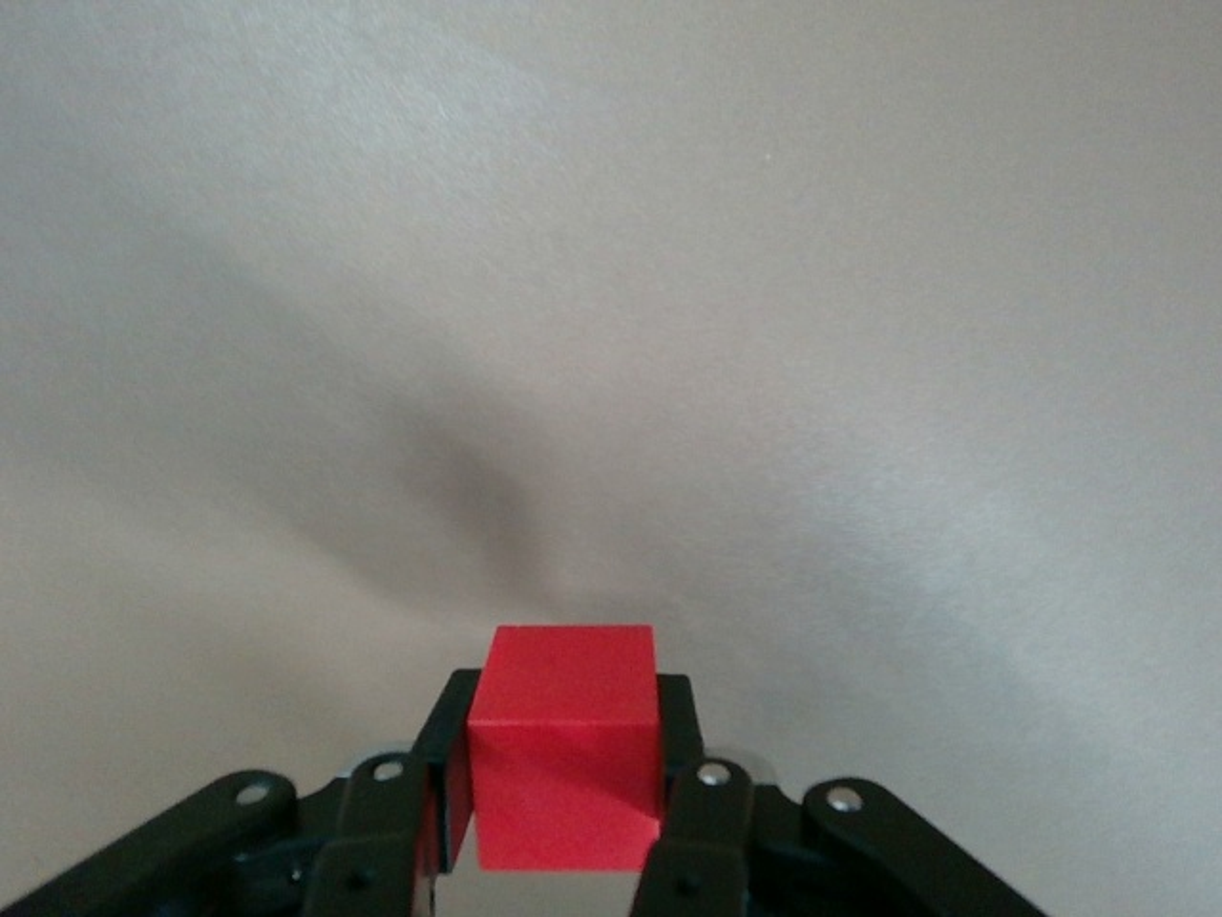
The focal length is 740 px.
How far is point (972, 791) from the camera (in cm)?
23.2
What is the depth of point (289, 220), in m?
0.192
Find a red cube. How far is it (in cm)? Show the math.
Position in the image: (562, 725)
Endpoints: (564, 627), (564, 870)
Apparent size = 870 - 627 = 243 px
True size ≈ 4.7 cm
Depth = focal length × true size / apparent size = 740 × 4.7 / 243 = 14.3 cm
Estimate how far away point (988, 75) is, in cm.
18.9
